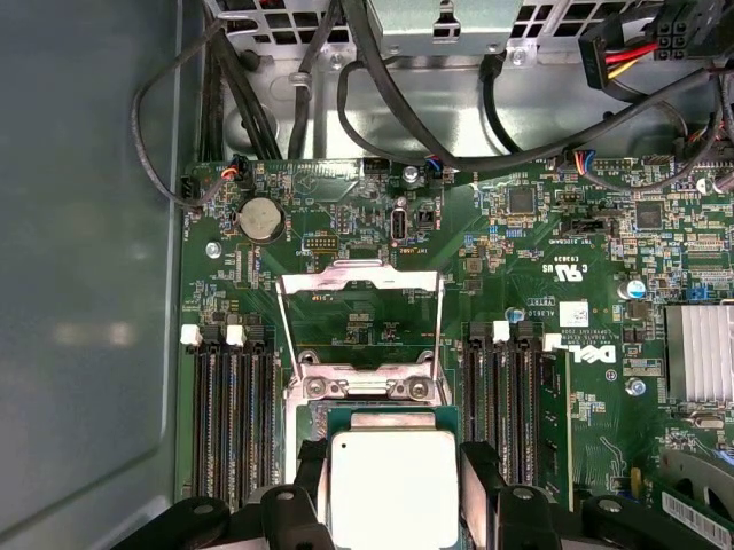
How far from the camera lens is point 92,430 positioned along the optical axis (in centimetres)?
15.8

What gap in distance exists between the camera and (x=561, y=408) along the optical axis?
176 mm

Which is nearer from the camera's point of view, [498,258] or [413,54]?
[413,54]

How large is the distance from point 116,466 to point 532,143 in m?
0.233

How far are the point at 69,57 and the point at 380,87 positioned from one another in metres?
0.101

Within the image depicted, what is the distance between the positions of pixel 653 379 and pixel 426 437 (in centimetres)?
12.3

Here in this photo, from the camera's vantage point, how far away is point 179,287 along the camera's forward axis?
0.714ft

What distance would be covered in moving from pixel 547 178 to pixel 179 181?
0.174 meters

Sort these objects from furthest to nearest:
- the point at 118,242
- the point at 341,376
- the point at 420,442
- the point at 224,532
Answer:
the point at 341,376
the point at 118,242
the point at 420,442
the point at 224,532

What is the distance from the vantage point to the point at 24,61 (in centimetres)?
12.5

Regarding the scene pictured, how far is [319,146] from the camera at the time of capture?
234 mm

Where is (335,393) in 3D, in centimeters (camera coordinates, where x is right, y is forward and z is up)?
(-1.4, 20.4, -5.1)

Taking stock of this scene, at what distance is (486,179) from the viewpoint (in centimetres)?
21.4

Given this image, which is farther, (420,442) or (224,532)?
(420,442)

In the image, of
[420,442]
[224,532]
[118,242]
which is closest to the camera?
[224,532]

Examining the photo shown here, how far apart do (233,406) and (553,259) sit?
16.3cm

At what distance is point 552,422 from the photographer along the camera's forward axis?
18.4cm

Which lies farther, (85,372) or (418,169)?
(418,169)

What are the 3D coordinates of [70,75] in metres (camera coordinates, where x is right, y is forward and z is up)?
(-0.095, 0.144, 0.066)

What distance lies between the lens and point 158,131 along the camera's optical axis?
0.200 meters

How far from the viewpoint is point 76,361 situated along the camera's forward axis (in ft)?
0.490

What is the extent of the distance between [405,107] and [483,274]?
0.282ft

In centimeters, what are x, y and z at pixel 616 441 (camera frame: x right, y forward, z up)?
(11.1, 20.1, -7.2)
